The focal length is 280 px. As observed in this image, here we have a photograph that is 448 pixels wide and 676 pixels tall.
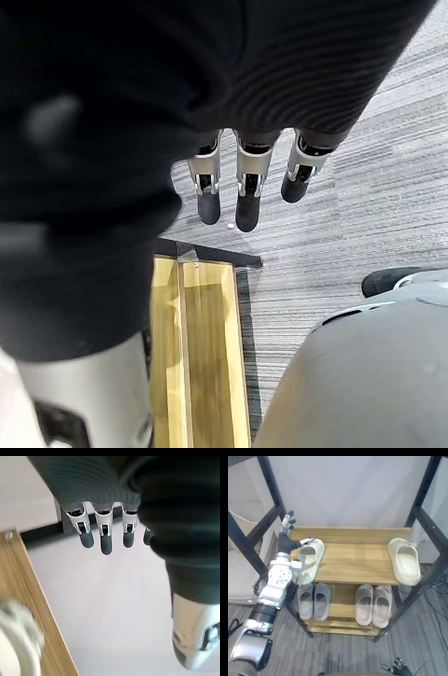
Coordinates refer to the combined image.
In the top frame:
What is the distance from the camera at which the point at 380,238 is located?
1.671 feet

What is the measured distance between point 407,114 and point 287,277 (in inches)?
15.03

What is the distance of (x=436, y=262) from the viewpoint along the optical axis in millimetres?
461

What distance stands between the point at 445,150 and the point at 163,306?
1.769 feet

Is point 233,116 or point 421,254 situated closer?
point 233,116

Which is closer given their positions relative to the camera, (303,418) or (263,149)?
(303,418)

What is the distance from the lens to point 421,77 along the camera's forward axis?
0.520 m

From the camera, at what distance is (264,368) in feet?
1.901

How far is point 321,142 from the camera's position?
4.37 inches

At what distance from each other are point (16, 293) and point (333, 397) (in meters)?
0.089

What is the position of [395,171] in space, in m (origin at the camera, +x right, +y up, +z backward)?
(0.315, 0.096, -0.517)

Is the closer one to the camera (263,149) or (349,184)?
(263,149)

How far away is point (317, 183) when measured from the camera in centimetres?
58.5

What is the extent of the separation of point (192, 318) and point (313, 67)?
56.9 centimetres

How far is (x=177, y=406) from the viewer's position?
376mm

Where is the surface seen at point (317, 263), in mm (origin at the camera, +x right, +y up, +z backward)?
(188, -81, -558)

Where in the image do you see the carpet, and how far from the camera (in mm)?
(404, 139), 518 mm

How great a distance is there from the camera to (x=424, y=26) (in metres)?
0.530
